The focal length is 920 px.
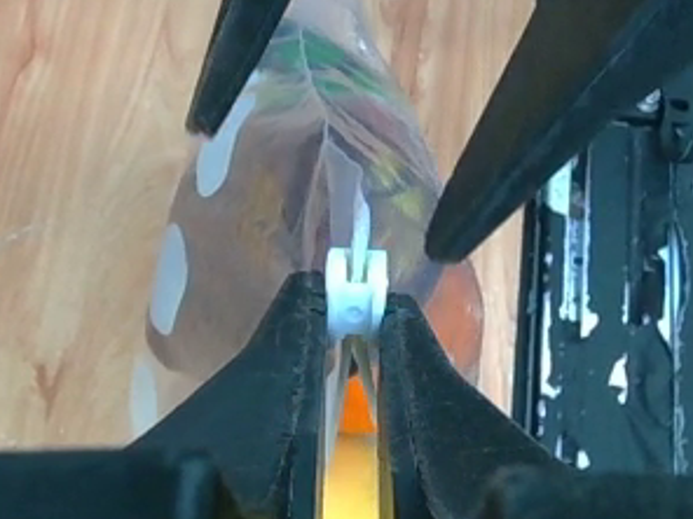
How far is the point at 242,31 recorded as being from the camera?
0.136 metres

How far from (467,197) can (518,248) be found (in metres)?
0.288

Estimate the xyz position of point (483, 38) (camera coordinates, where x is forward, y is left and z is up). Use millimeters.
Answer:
(466, -71, 115)

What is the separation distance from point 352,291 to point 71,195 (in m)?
0.319

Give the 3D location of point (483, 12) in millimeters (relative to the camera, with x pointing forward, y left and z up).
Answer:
(470, -72, 130)

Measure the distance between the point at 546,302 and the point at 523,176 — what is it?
0.292m

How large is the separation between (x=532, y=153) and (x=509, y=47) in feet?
1.106

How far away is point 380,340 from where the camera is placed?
0.383 ft

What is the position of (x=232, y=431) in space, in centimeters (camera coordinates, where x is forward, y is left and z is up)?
(8.6, 1.0, -1.6)

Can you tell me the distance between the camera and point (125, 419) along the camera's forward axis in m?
0.399

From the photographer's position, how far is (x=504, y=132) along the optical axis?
0.156 meters

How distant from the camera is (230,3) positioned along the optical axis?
0.451ft

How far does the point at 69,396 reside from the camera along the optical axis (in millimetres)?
400

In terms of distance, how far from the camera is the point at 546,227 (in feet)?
1.451

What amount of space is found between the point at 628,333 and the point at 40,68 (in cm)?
30.8

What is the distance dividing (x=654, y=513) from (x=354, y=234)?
0.112m

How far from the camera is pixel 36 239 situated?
1.369 feet

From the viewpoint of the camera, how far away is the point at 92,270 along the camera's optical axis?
416mm

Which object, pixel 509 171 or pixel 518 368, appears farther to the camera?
pixel 518 368
